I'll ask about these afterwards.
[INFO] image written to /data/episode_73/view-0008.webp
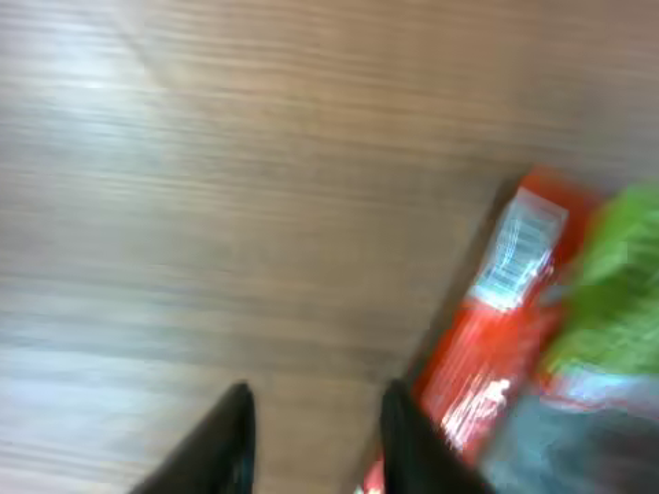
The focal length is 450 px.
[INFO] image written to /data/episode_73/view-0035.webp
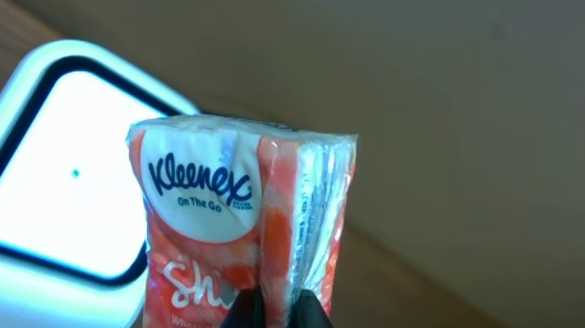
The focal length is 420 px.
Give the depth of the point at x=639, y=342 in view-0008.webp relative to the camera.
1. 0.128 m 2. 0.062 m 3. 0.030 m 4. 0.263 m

1

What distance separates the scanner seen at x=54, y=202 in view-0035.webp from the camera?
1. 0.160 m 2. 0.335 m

1

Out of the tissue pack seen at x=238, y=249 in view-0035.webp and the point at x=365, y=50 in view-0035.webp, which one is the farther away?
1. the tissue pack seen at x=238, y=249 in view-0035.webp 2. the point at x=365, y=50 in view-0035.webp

2

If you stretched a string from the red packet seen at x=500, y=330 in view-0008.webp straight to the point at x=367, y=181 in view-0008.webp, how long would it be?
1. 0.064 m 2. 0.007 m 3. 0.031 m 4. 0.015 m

1

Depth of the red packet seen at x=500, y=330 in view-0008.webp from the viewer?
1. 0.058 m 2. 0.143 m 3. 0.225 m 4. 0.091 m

2

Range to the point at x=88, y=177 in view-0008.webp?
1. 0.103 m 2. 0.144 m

2

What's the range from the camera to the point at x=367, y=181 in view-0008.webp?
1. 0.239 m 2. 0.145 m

2

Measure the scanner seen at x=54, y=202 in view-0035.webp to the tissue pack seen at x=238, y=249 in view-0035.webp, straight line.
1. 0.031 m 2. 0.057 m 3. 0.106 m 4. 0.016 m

3

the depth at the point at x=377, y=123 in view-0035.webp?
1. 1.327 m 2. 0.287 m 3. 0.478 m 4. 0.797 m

2

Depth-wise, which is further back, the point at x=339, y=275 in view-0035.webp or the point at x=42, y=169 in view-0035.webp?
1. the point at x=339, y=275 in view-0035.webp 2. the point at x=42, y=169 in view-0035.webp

1

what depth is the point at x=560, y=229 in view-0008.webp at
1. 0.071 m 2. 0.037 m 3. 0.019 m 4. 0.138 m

4

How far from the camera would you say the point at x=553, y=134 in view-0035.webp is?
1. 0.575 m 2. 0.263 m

2

